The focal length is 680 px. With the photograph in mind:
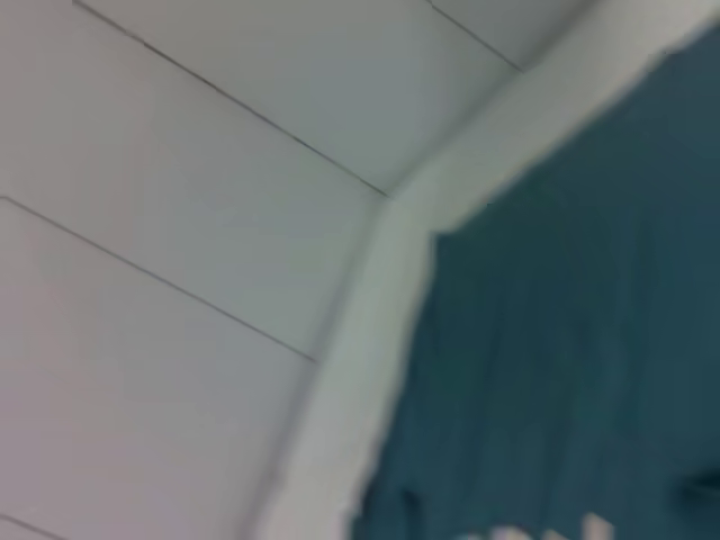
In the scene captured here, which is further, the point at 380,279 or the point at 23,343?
the point at 380,279

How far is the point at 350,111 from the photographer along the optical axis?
3.744 ft

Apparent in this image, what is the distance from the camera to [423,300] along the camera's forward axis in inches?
33.77

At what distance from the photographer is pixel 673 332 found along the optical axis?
0.45 m

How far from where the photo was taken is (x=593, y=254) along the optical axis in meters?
0.58

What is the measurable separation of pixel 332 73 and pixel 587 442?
78.6 centimetres

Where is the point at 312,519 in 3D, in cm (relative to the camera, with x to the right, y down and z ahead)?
(-6.4, 28.9, 80.6)

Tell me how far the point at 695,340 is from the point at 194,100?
0.93m

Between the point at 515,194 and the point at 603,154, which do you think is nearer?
the point at 603,154

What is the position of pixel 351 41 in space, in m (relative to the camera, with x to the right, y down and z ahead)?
(-0.023, -0.351, 1.033)

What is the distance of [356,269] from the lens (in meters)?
1.22

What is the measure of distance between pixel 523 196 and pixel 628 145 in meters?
0.16

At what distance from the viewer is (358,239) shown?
1236mm

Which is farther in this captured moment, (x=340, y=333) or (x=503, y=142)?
(x=340, y=333)

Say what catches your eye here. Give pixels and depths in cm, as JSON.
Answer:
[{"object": "shirt", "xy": [586, 338], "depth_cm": 52.8}]

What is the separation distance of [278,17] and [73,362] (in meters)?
0.58

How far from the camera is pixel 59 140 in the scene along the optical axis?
40.21 inches

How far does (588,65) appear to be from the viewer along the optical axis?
81.6 centimetres
